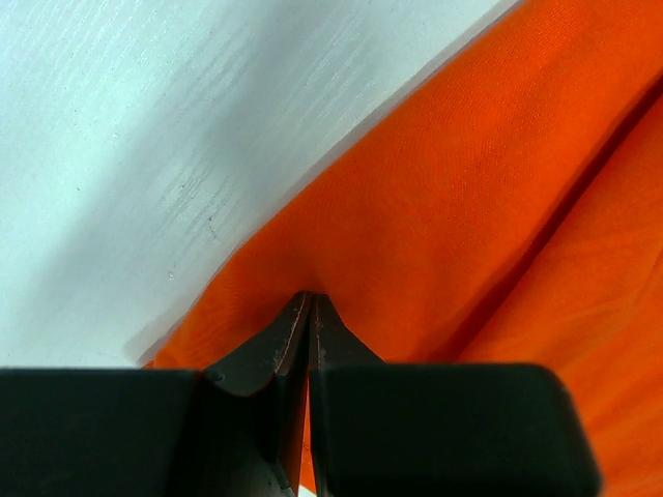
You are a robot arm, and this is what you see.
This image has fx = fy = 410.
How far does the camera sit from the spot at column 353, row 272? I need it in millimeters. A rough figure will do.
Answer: 142
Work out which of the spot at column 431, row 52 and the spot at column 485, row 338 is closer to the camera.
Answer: spot at column 431, row 52
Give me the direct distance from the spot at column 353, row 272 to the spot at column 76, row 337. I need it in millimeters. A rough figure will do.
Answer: 109
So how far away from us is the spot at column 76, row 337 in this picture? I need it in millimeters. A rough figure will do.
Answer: 153
